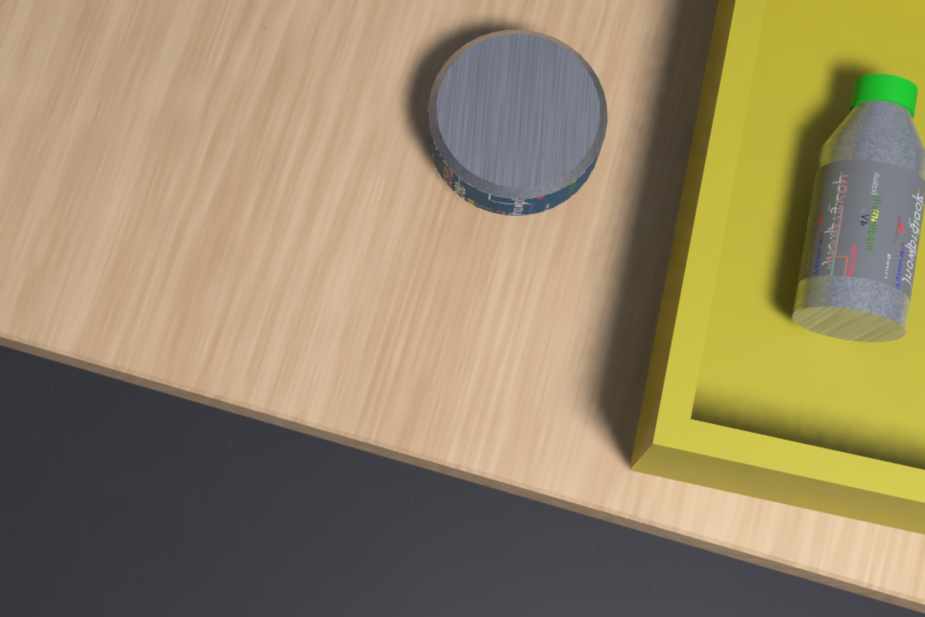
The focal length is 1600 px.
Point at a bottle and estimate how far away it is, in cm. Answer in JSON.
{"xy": [865, 218], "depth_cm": 72.1}
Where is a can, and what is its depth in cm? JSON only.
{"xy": [515, 121], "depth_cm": 74.8}
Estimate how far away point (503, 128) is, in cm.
74.7
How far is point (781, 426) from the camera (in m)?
0.748
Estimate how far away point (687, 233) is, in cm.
71.3
